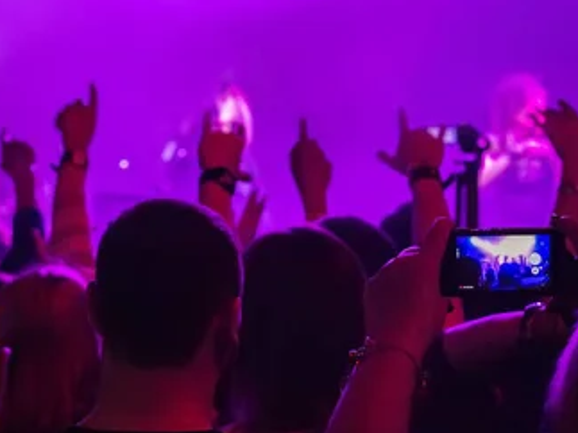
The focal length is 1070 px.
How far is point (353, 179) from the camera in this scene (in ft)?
36.9

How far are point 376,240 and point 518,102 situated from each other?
6.24 m

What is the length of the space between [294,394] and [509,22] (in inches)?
377

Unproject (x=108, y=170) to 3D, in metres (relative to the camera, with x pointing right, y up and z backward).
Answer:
(-1.84, 0.47, -11.17)

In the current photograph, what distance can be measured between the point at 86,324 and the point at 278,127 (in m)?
9.41

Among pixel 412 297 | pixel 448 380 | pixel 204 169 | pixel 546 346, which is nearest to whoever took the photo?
pixel 412 297

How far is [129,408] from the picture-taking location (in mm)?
1547

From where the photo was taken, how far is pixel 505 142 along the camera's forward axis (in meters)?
8.34

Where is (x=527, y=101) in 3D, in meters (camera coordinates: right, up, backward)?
(1.88, 0.91, -8.36)

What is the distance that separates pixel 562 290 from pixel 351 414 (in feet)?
1.82

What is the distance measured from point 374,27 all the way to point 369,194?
5.83 feet

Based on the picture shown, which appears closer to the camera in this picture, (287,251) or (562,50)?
(287,251)

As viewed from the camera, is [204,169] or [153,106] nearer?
[204,169]

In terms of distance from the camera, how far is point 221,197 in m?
2.91

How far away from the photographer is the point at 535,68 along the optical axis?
35.2 feet

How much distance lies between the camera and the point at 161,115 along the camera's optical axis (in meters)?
11.5

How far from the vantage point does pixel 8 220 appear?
9.77 metres

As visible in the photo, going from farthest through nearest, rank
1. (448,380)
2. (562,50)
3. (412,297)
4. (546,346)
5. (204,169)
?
(562,50) > (204,169) > (448,380) > (546,346) > (412,297)

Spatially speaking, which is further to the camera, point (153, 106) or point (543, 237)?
point (153, 106)

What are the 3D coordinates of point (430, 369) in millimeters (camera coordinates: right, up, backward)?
(223, -242, -1683)

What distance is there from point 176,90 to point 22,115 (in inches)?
61.8

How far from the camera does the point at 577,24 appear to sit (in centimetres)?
1063

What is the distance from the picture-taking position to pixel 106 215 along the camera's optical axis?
8.67 metres
